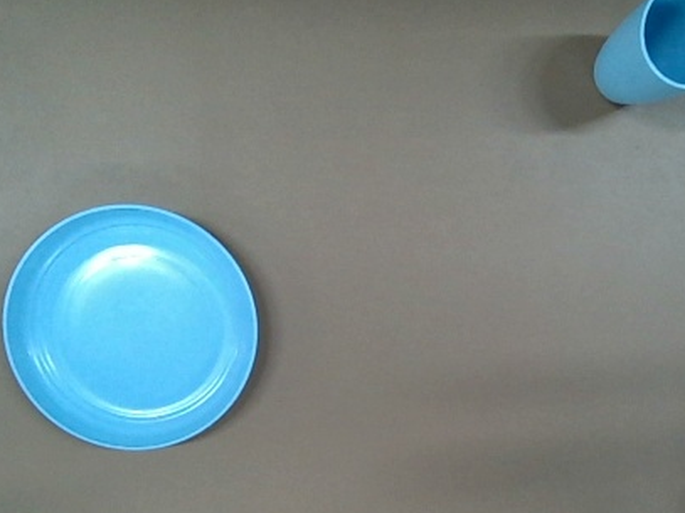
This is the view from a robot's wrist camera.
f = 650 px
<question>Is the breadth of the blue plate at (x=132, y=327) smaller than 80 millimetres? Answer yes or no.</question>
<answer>No</answer>
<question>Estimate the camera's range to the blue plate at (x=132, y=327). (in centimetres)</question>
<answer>The camera is 53.5 centimetres from the blue plate at (x=132, y=327).</answer>
